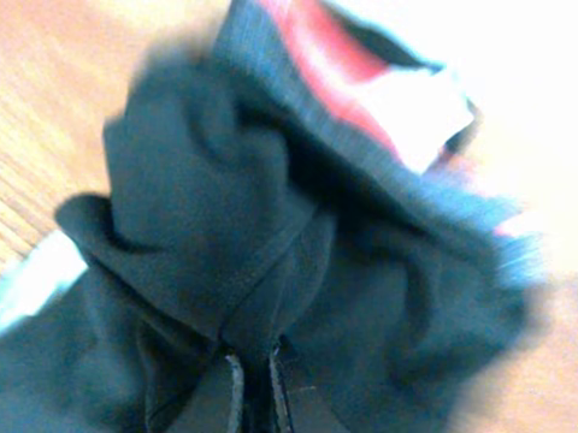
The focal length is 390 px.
Estimate depth: pixel [16, 371]. -> About 19.2 centimetres
Estimate depth: pixel [419, 22]. -> About 32.9 centimetres
Estimate depth: pixel [535, 405]. -> About 27.6 centimetres
Estimate depth: pixel [1, 73]. -> About 23.8 centimetres
Estimate depth: pixel [123, 40]. -> About 26.5 centimetres
Estimate depth: pixel [573, 334]. -> About 29.7 centimetres
